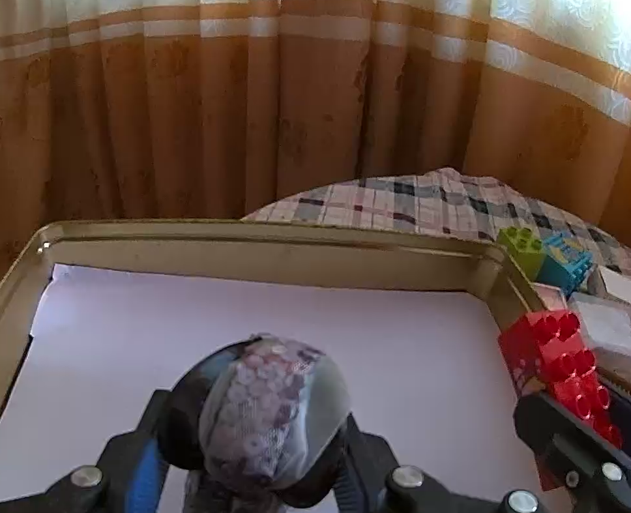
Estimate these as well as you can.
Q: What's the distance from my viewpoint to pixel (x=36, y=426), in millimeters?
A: Somewhere near 136 millimeters.
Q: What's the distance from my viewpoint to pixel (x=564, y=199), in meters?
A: Depth: 0.475 meters.
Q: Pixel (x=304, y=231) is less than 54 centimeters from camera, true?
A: Yep.
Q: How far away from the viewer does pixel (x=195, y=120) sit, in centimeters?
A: Estimated at 75.4 centimeters.
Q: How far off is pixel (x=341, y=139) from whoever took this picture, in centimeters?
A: Somewhere near 58.5 centimeters.
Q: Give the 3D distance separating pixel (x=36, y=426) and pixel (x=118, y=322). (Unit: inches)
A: It comes to 2.9 inches.
